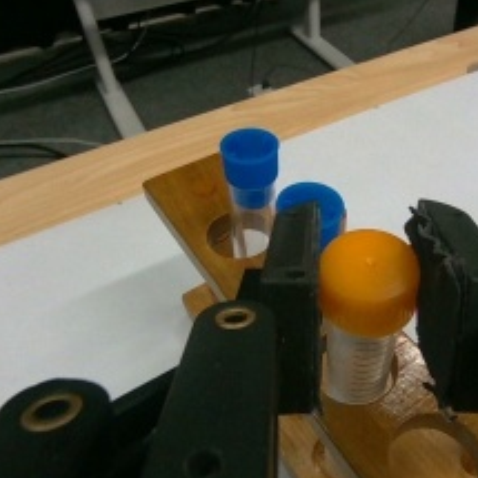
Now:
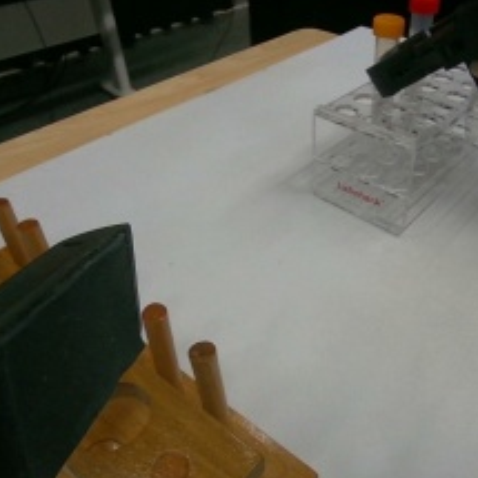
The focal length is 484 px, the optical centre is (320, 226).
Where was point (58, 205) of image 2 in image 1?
hidden
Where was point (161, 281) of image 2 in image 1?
hidden
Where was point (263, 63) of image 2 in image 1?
out of view
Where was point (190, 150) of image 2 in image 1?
[475, 142]
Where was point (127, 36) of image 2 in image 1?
out of view
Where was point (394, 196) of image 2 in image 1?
out of view
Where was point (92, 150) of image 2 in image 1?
[359, 124]
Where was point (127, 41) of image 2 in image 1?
out of view
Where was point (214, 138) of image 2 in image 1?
out of view
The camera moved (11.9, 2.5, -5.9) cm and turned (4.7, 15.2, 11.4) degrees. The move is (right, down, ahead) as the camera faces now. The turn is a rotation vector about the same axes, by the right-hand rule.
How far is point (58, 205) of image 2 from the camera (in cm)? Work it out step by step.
Same point in image 1: hidden, so can't triangulate
Depth by eye: about 35.5 cm
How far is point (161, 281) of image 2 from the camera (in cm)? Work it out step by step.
Same point in image 1: hidden, so can't triangulate
Depth by eye: about 30.0 cm
